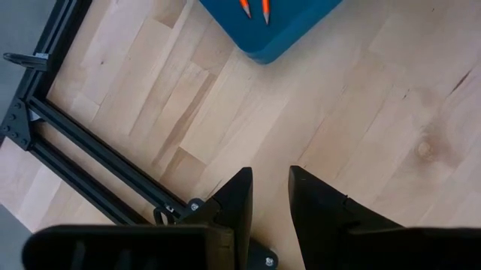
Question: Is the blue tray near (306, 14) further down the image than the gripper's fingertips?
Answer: no

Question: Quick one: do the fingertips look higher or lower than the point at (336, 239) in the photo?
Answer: higher

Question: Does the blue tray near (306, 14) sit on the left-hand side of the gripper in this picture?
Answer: no

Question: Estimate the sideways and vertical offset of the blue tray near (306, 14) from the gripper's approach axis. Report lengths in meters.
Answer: 0.051 m to the right; 0.087 m up

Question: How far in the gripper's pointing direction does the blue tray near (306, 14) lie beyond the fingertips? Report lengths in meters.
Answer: about 0.165 m

